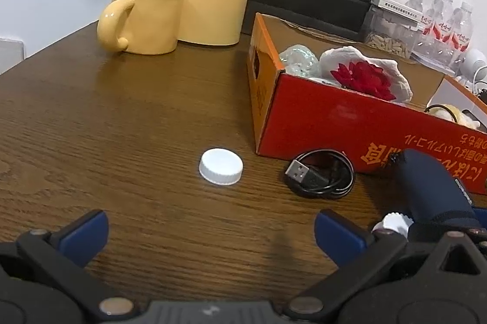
Query: Any idea how wide the white lid at (221, 167) is in centimeters? Number only.
Result: 3
Query: What's the distance from my viewpoint to the box at (298, 114) in centimeters? Number only.
Result: 23
Query: Estimate the true distance between the box at (298, 114) and the white lid at (221, 167). (Unit: centimeters) Number only.
Result: 7
